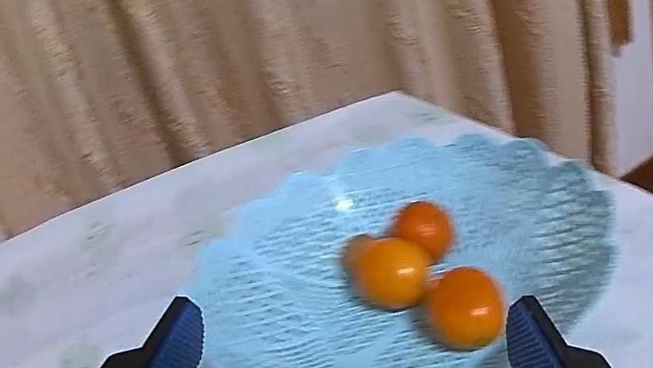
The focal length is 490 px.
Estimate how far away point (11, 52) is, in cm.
58.9
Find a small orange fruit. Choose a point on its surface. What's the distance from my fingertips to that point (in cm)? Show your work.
Where the fingertips would meet: at (354, 313), depth ≈ 12.9 cm
Small orange fruit: at (463, 304), depth ≈ 21.5 cm
Forward = object depth - fingertip depth = 21.5 - 12.9 = 8.6 cm
Right of the fingertips ≈ 5.1 cm
Down from the fingertips ≈ 2.1 cm
Distance = sqrt(forward^2 + right^2 + down^2) = sqrt(8.6^2 + 5.1^2 + 2.1^2) = 10.2 cm
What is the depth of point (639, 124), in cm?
129.6
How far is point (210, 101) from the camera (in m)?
0.786
